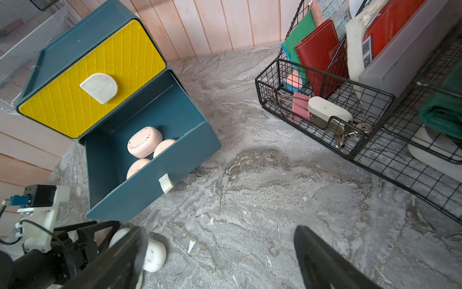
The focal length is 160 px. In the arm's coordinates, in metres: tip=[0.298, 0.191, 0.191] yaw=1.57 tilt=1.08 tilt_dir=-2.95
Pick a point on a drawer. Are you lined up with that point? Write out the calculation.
Drawer: pixel (161, 106)
Going straight down, the gripper lands at: (265, 248)
Offset right in the image ≈ -0.167 m
Offset up in the image ≈ 0.231 m
Image right, in the arm's axes = (cos(yaw), sin(yaw)) = (cos(1.57), sin(1.57)) = (0.001, 1.000)
Image up, in the arm's axes = (-sin(yaw), cos(yaw)) = (-1.000, 0.001)
Move = offset right × image right + offset up × image up = -0.167 × (0.001, 1.000) + 0.231 × (-1.000, 0.001) = (-0.231, -0.167) m
New position = tip + move = (0.298, 0.191) + (-0.231, -0.167) = (0.067, 0.024) m
Length of the move = √((-0.231)² + (-0.167)²) = 0.285 m
Lined up (within 0.02 m)? 0.285 ≥ 0.02, so no
